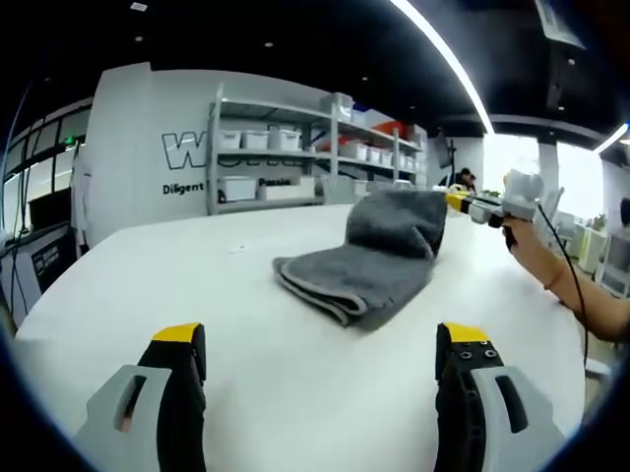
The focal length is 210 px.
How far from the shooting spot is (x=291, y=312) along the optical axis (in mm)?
215

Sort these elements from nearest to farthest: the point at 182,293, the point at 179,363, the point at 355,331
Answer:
the point at 179,363 → the point at 355,331 → the point at 182,293

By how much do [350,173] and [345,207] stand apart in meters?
2.665

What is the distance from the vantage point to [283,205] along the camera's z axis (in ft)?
8.754

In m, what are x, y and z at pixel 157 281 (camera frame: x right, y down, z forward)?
(-0.254, 0.073, 0.251)

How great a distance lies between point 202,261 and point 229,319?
0.682 feet

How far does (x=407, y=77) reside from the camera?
2.583m

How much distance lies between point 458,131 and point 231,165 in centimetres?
599.7

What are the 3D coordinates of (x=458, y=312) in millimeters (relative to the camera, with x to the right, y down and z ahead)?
(163, 90, 194)

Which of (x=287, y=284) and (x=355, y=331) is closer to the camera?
(x=355, y=331)

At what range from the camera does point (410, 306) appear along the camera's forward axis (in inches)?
8.64

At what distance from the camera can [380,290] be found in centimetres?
20.8

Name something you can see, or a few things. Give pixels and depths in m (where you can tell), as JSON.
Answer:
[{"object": "grey folded towel", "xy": [369, 265]}, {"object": "white worktop", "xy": [197, 275], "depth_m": 0.288}]

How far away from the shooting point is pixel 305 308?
224mm

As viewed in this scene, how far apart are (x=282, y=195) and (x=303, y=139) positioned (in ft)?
3.769

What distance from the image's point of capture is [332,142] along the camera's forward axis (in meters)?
2.508

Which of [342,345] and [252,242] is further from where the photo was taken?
[252,242]

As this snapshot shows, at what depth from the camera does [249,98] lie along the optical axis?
2332 millimetres
